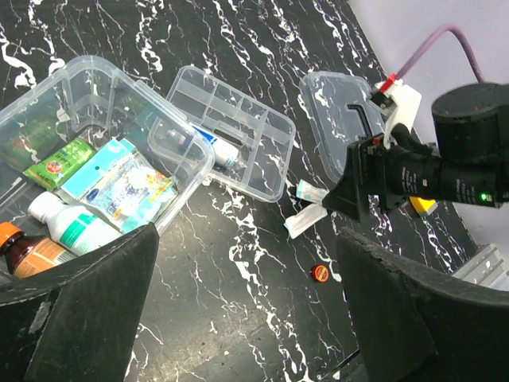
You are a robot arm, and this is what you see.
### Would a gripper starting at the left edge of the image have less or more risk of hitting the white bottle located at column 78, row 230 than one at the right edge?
more

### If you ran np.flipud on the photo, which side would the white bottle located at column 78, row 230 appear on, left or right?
left

